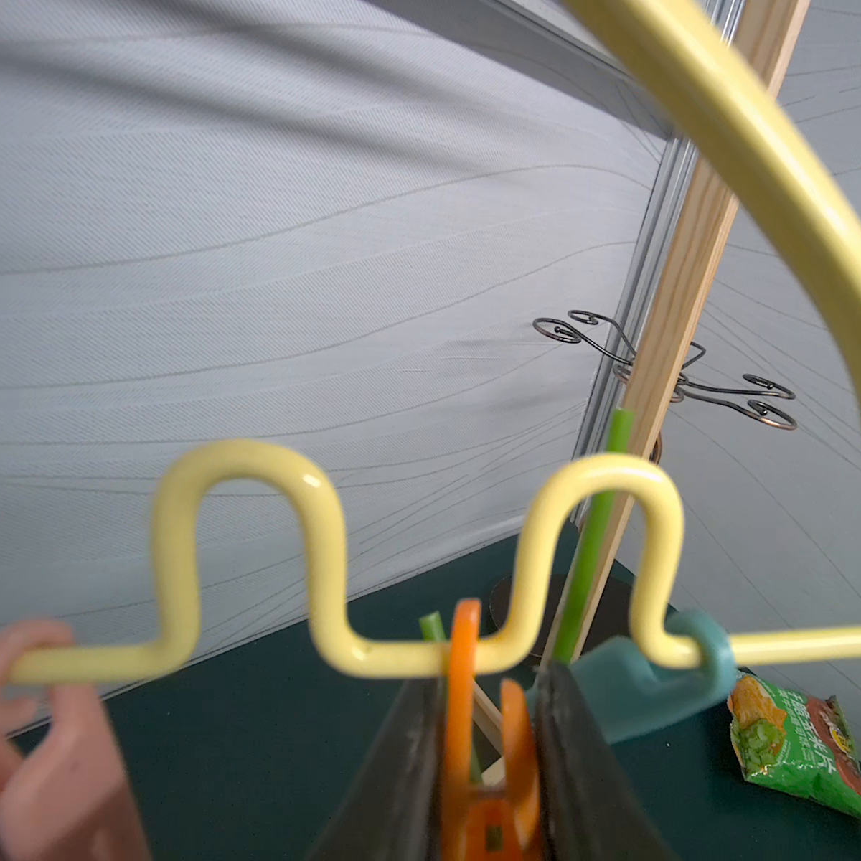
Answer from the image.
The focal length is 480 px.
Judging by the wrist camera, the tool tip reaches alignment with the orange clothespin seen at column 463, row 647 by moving up.
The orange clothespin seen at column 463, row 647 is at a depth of 8.7 cm.
